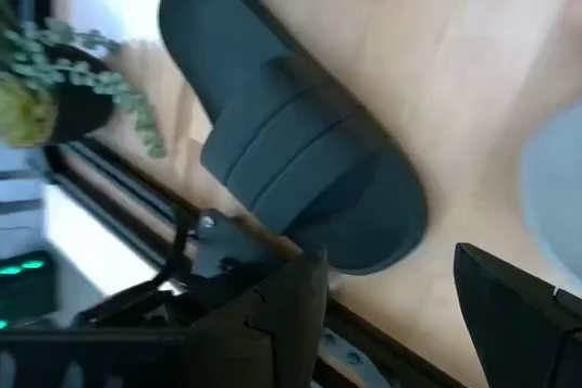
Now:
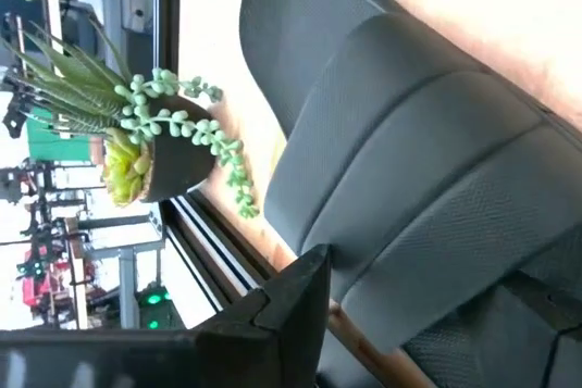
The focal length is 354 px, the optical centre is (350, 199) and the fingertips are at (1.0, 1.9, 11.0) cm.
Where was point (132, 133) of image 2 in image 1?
[29, 78]
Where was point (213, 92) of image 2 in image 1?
[111, 46]
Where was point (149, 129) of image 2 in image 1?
[51, 77]
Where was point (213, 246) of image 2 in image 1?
[118, 182]
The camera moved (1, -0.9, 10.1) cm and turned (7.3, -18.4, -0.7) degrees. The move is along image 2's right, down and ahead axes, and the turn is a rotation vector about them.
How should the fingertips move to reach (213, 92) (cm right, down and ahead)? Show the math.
Match in image 1: (111, 46)
Lens distortion: small
Without the rotation = (111, 46) rotated by (-7.3, 18.4, 0.7) degrees = (258, 112)
Disparity in x = 258 - 213 = 45 px
Pixels from centre = 258 - 350 = -92 px
Depth = (focal length * move right - pixels from centre * move ahead) / disparity = (354 * 1 - (-92) * 10.1) / 45 = (354 - (-929.2)) / 45 = 1283.2 / 45 = 28.5 cm
Right of the camera = (x - centre x) * depth / focal length = (213 - 350) * 28.5 / 354 = -11.0 cm
Down from the camera = (y - centre y) * depth / focal length = (92 - 199) * 28.5 / 354 = -8.6 cm
From the fingertips = (right, down, depth) - fingertips = (-11.0, -8.6, 28.5) - (1.0, 1.9, 11.0) = (-12.0, -10.5, 17.5) cm
Between the fingers? no
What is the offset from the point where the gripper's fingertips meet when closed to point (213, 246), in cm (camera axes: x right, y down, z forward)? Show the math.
Match in image 1: (118, 182)
Lens distortion: small
Without the rotation = (118, 182) rotated by (-7.3, 18.4, 0.7) degrees = (256, 225)
Disparity in x = 256 - 213 = 43 px
Pixels from centre = 256 - 350 = -94 px
Depth = (focal length * move right - pixels from centre * move ahead) / disparity = (354 * 1 - (-94) * 10.1) / 43 = (354 - (-949.4)) / 43 = 1303.4 / 43 = 30.3 cm
Right of the camera = (x - centre x) * depth / focal length = (213 - 350) * 30.3 / 354 = -11.7 cm
Down from the camera = (y - centre y) * depth / focal length = (246 - 199) * 30.3 / 354 = 4.0 cm
From the fingertips = (right, down, depth) - fingertips = (-11.7, 4.0, 30.3) - (1.0, 1.9, 11.0) = (-12.7, 2.1, 19.3) cm
Between the fingers? no
